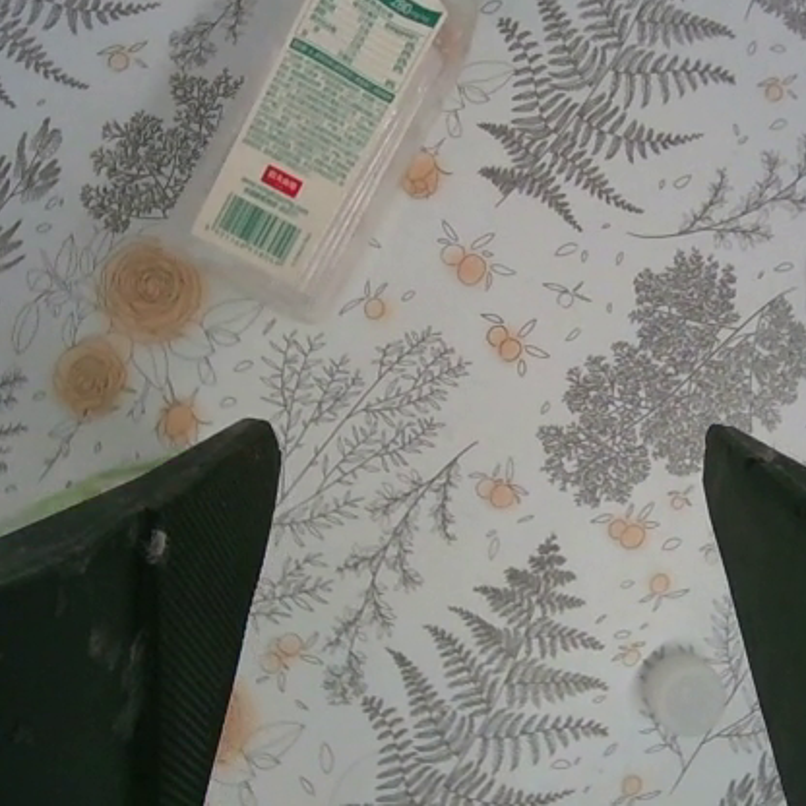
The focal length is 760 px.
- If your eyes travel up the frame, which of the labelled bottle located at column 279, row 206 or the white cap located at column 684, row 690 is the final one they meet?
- The labelled bottle
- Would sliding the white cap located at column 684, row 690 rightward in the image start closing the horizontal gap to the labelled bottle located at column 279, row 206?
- No
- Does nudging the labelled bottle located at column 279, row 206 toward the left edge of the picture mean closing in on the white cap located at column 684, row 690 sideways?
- No
